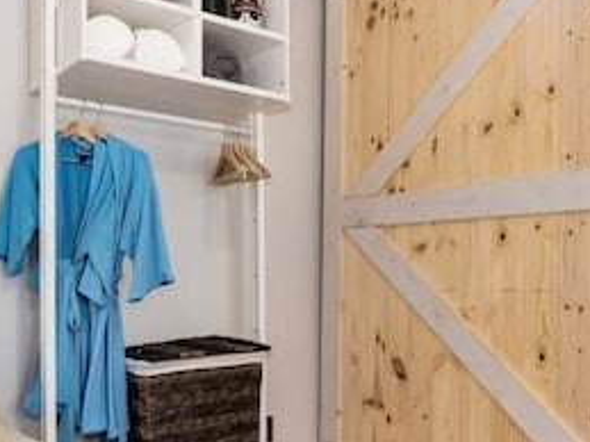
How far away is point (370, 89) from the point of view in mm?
3093

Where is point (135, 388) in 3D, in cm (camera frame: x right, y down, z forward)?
(-54, 58, 232)

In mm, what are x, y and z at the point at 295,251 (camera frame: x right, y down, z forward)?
(8, 157, 3232)

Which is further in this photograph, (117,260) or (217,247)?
(217,247)

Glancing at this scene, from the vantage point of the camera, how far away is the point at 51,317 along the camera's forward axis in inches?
86.5

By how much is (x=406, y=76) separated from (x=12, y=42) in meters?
1.50

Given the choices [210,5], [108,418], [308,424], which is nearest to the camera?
[108,418]

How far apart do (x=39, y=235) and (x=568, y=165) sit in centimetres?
178

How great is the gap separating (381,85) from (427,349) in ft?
3.82

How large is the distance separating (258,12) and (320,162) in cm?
84

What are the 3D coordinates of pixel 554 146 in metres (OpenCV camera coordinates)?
(0.89, -0.25, 2.33)

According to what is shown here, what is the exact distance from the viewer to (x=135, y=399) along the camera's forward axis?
7.62ft

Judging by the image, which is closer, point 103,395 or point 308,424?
point 103,395

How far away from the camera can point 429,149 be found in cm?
278

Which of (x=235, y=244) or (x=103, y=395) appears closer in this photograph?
(x=103, y=395)

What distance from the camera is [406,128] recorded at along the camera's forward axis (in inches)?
113

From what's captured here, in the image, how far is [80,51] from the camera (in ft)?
7.28

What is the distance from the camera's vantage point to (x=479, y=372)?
2.48m

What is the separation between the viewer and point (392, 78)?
118 inches

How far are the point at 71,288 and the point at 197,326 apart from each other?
0.72 metres

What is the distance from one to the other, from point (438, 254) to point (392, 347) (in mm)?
466

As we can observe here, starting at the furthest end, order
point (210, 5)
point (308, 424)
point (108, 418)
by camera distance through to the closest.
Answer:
1. point (308, 424)
2. point (210, 5)
3. point (108, 418)

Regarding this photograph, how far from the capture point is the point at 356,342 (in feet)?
9.95
